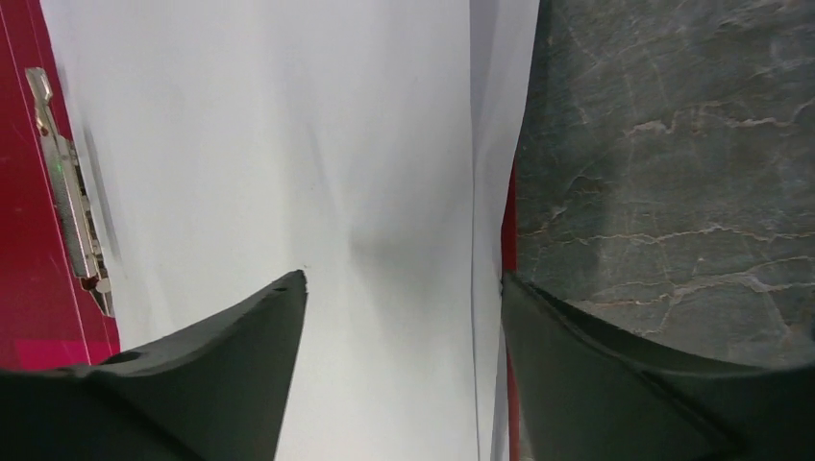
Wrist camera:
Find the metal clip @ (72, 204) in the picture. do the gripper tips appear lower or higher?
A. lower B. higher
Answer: A
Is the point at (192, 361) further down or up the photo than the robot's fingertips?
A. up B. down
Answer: B
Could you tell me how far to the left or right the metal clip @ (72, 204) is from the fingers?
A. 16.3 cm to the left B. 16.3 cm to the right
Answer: A
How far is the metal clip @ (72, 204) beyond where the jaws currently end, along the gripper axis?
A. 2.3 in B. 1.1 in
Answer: A
